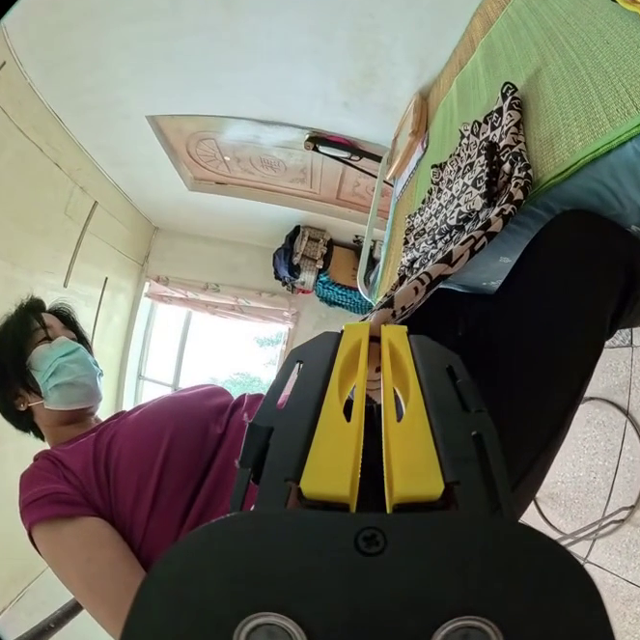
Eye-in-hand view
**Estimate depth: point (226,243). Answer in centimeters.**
338.2

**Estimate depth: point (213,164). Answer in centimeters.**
202.5

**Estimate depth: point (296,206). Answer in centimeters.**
238.9

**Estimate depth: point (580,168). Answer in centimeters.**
18.6

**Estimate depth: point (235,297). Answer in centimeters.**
326.9

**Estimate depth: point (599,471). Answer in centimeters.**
40.0

